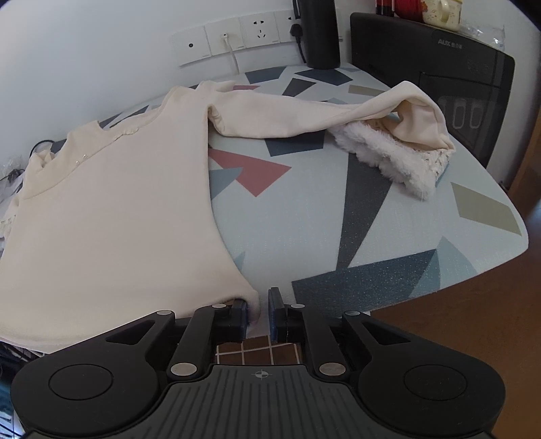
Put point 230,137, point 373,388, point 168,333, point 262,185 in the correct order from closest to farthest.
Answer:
point 373,388, point 168,333, point 262,185, point 230,137

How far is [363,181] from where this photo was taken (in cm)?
22.2

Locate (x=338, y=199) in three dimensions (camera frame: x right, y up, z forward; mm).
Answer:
(70, 31, 212)

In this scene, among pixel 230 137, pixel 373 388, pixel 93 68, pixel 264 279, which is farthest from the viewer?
pixel 93 68

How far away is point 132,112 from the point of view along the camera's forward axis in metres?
0.520

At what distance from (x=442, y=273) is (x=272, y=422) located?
6.80 inches

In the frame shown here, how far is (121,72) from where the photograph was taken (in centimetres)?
48.6

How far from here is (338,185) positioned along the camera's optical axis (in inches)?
8.81

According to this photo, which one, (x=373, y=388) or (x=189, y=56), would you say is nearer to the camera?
(x=373, y=388)

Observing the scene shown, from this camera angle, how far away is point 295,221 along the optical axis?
0.672 feet

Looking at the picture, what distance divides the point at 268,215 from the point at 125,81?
60.0 cm

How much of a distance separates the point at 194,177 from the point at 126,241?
0.087 metres

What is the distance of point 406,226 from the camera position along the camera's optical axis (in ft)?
0.596

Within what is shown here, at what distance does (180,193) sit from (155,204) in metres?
0.025

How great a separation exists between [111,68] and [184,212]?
0.587 meters

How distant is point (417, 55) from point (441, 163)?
26.1 centimetres

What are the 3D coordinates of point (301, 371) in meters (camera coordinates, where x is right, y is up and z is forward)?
(0.011, -0.034, 0.056)

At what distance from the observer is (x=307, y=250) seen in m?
0.185

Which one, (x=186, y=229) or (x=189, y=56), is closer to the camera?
(x=186, y=229)

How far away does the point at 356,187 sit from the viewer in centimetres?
21.8

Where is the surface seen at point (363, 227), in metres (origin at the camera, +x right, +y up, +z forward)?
(0.083, 0.007, 0.189)

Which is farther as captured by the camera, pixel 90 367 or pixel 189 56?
pixel 189 56

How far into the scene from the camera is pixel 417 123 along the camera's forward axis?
0.189 meters
